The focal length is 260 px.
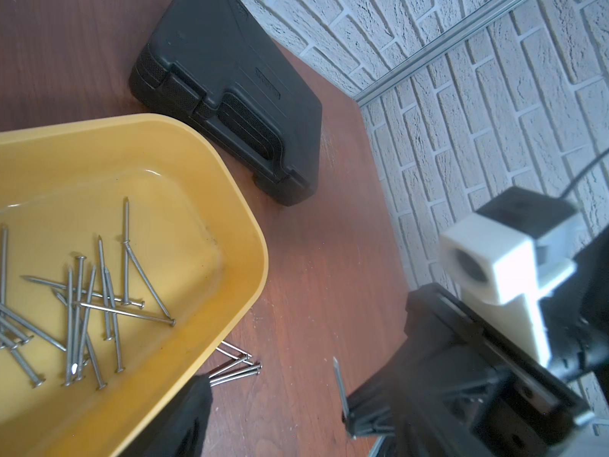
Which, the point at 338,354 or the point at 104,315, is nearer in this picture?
the point at 104,315

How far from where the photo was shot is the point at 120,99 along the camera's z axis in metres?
0.248

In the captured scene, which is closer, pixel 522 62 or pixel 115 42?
pixel 115 42

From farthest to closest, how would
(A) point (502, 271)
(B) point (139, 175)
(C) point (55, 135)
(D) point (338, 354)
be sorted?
(D) point (338, 354)
(B) point (139, 175)
(C) point (55, 135)
(A) point (502, 271)

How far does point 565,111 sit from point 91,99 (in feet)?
2.698

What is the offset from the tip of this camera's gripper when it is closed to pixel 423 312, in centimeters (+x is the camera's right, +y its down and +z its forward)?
(8.4, 0.1, 8.3)

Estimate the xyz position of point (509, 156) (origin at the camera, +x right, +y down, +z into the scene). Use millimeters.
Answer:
(484, -157, 612)

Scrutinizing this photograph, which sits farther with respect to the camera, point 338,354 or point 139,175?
point 338,354

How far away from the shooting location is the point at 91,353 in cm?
18.0

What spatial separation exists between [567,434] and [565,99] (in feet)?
2.303

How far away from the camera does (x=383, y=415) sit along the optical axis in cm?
15.0

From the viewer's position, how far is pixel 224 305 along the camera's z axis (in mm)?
230

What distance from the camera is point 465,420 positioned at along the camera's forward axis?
140mm

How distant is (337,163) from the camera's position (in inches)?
22.65

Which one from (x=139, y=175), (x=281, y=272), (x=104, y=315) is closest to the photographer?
(x=104, y=315)

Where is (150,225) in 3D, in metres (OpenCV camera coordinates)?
(-0.143, -0.002, 0.236)

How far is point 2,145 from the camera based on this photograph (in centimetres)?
13.0

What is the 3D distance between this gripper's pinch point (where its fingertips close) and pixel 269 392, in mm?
234

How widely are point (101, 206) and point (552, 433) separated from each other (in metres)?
0.324

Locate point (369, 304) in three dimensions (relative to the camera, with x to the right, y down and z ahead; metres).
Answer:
(0.132, 0.146, 0.519)

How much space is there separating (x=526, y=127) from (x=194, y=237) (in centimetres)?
73.7

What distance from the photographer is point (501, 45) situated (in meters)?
0.615

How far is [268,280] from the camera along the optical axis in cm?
33.2

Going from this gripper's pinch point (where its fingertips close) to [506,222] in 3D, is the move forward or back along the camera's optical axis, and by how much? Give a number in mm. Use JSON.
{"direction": "forward", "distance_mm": 39}

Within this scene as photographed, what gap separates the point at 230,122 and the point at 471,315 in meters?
0.280

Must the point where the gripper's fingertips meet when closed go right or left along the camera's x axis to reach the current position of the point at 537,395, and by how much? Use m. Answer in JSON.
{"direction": "right", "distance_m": 0.120}

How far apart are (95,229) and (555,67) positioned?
0.854 metres
